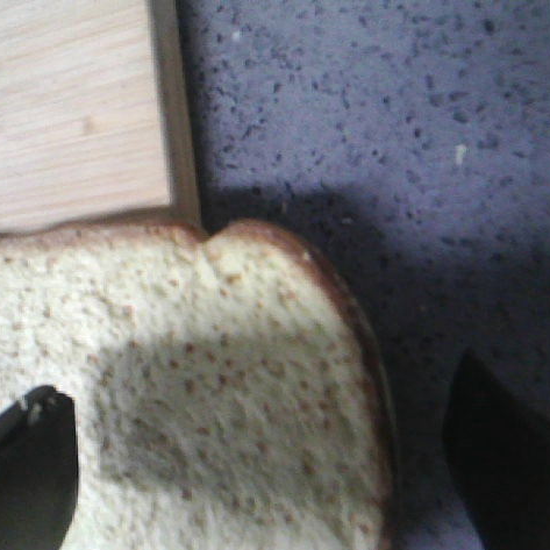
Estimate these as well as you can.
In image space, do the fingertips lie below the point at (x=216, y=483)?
No.
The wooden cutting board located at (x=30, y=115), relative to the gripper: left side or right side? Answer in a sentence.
Aligning the TCP with the wooden cutting board located at (x=30, y=115) requires a shift to the left.
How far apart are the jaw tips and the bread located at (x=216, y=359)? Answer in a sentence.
Measured at the fingertips, my distance to the bread located at (x=216, y=359) is 2.1 centimeters.
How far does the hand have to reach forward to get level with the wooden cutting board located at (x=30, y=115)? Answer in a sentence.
Measured along the approach axis, the fingertips are short of the wooden cutting board located at (x=30, y=115) by 7.3 centimeters.
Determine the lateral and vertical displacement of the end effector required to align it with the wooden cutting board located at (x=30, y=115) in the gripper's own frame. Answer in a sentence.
To center the wooden cutting board located at (x=30, y=115) on the tool axis, the gripper moves 6.5 centimeters left and 5.3 centimeters up.
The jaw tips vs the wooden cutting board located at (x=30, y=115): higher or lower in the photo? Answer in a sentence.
The jaw tips are lower in the photo.
